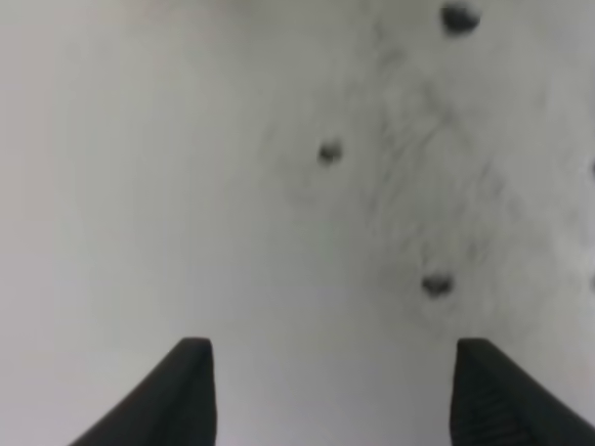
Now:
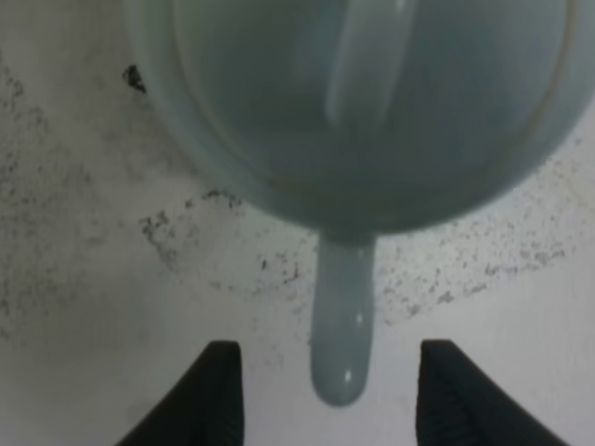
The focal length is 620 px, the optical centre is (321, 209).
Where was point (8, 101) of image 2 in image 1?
[491, 194]
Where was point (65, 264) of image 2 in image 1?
[519, 316]
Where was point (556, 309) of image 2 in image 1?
out of view
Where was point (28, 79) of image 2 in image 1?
[509, 177]
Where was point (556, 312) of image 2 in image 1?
out of view
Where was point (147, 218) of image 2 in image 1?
out of view
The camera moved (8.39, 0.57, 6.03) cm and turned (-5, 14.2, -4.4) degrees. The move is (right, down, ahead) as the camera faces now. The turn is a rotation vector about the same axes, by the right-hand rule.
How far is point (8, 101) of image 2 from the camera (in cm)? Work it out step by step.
In image 1: (491, 194)
Lens distortion: small
Corrected for the turn = (491, 194) rotated by (5, -14.2, 4.4) degrees = (336, 148)
Parallax in x = 336 - 8 = 328 px
Pixels from centre = 336 - 321 = 15 px
Depth = (focal length * move right - pixels from centre * move ahead) / parallax = (620 * 8.39 - 15 * 6.03) / 328 = (5201.8 - 90.45) / 328 = 5111.35 / 328 = 15.6 cm
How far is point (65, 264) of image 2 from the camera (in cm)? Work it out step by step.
In image 1: (519, 316)
Lens distortion: small
Corrected for the turn = (519, 316) rotated by (5, -14.2, 4.4) degrees = (352, 266)
Parallax in x = 352 - 65 = 287 px
Pixels from centre = 352 - 321 = 31 px
Depth = (focal length * move right - pixels from centre * move ahead) / parallax = (620 * 8.39 - 31 * 6.03) / 287 = (5201.8 - 186.93) / 287 = 5014.87 / 287 = 17.5 cm
